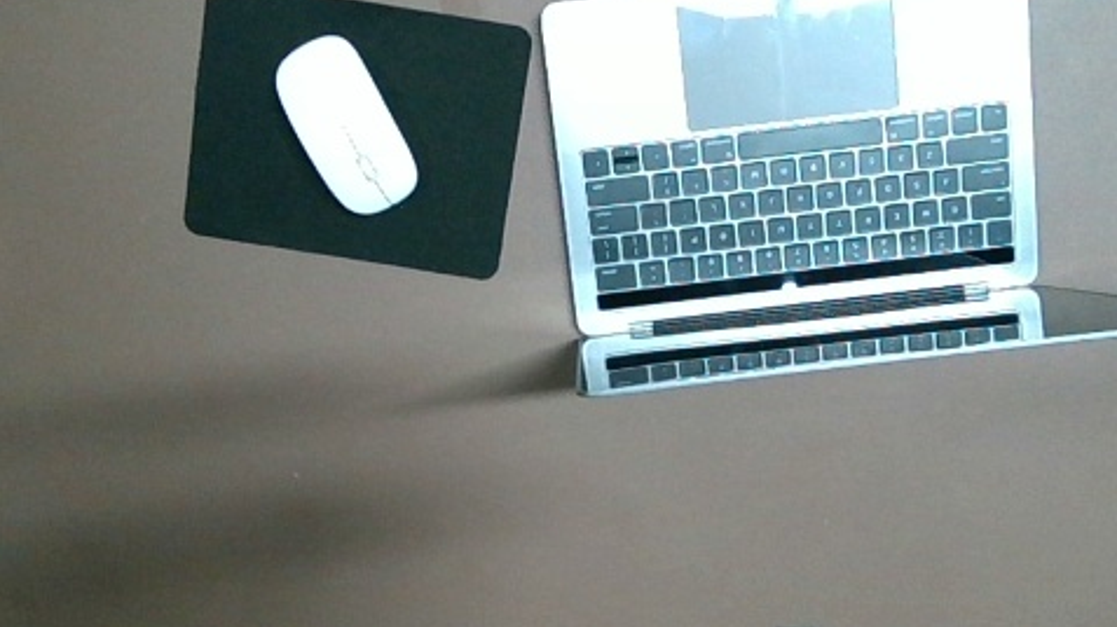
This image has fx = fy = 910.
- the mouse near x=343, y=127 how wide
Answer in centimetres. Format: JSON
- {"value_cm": 5.8}
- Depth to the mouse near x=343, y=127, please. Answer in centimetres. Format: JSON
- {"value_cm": 55.6}
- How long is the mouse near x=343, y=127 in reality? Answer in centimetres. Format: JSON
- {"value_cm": 11.1}
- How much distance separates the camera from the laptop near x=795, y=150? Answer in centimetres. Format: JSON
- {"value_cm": 57.4}
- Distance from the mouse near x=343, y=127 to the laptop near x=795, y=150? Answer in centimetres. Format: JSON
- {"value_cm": 28.2}
